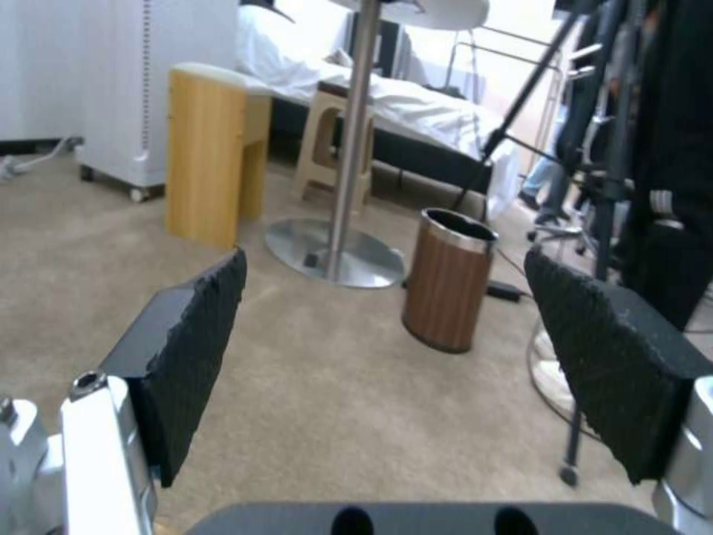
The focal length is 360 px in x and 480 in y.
Query: the depth at the surface at x=142, y=103, in mm? A rough figure will do. Digits only.
Result: 1292
Query: distance camera the surface at x=24, y=359
Measure in mm. A rough figure will do. Digits only.
Result: 655
Query: please estimate depth for the surface at x=405, y=339
Measure in mm. A rough figure will do. Digits only.
Result: 1033
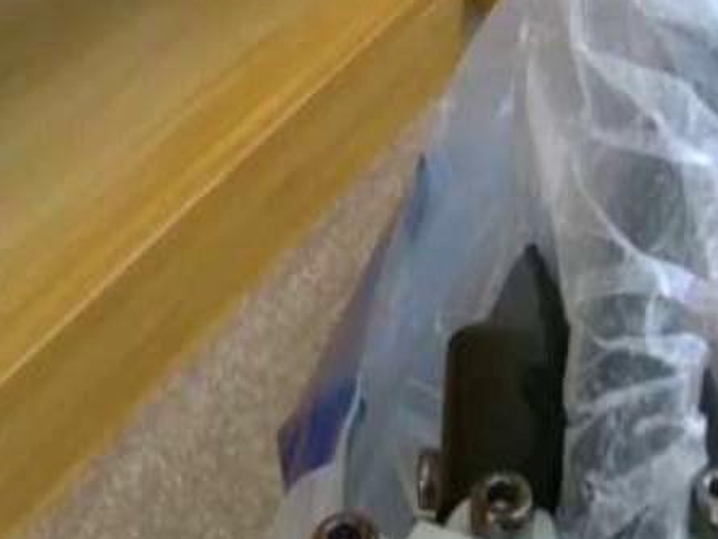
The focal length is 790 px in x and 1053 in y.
Query: the depth at the surface at x=538, y=263, in mm? A rough figure will do. Digits only.
Result: 123
Query: distance camera the surface at x=597, y=273
Measure in mm. A rough figure will do. Digits only.
Result: 103
Query: please estimate depth for the surface at x=249, y=150
Measure in mm. A rough figure will do. Digits only.
Result: 534
